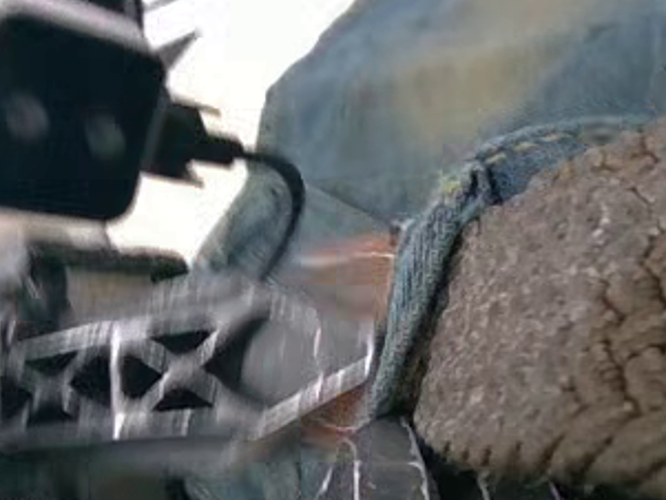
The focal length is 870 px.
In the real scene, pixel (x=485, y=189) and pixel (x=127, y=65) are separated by 10 centimetres, point to point.
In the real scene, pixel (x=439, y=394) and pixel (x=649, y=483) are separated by 3 centimetres, point to point.
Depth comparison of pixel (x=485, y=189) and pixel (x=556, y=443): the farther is pixel (x=485, y=189).
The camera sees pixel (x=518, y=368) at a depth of 7 centimetres.
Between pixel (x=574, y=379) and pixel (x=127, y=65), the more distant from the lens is pixel (x=127, y=65).
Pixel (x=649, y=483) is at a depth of 6 centimetres.
